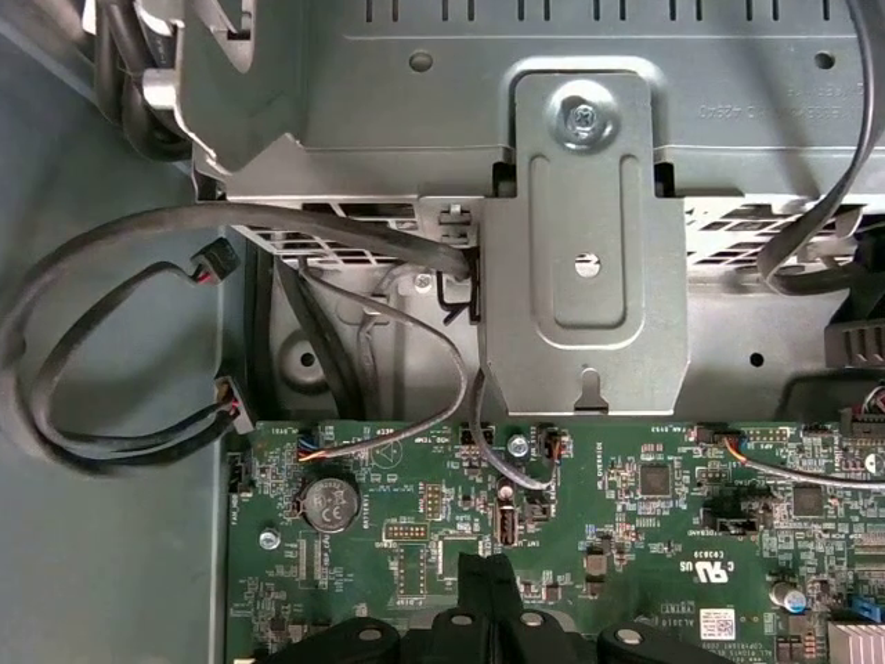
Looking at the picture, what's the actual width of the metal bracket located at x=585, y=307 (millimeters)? 49 millimeters
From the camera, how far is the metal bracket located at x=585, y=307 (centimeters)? 12.8 centimeters
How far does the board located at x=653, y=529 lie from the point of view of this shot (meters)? 0.205 meters
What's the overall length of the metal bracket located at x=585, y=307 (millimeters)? 81 millimeters
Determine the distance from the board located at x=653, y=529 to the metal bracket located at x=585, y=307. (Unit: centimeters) 11.9 centimeters
